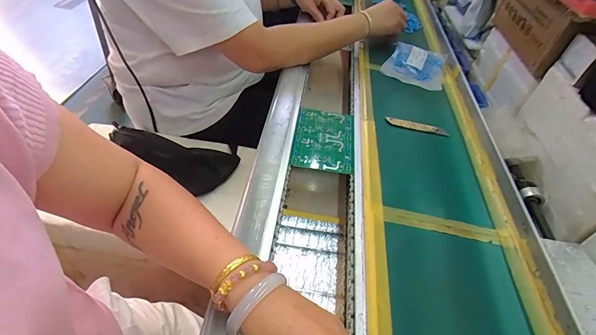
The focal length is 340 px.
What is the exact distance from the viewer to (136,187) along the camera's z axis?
351 millimetres

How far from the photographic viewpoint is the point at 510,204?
448 millimetres

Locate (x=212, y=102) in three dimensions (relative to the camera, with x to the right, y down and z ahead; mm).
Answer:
(-199, -151, 796)

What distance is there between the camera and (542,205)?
0.584m

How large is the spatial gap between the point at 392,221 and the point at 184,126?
1.841 feet

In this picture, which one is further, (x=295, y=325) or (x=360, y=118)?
(x=360, y=118)

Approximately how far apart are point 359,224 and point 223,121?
0.531m

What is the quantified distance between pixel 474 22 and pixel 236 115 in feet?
2.251

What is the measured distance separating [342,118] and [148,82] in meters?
0.453

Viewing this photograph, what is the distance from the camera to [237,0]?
24.12 inches

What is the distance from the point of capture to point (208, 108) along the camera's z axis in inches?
31.07

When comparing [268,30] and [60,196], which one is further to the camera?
[268,30]

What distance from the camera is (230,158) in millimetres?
750

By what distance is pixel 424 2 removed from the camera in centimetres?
111.1

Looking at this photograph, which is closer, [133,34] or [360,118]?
[360,118]

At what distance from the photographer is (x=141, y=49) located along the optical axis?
72.7 centimetres

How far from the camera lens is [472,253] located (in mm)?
401

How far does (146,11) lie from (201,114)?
23.3cm

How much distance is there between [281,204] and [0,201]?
28.6 cm

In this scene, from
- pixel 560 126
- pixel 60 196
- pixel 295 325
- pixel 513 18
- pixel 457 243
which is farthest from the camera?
pixel 513 18

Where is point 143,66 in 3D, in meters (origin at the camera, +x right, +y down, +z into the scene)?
(-0.332, -0.217, 0.734)

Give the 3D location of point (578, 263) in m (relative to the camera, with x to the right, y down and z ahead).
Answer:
(0.391, 0.134, 0.476)

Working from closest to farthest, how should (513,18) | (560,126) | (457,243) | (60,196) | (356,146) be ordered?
(60,196), (457,243), (356,146), (560,126), (513,18)
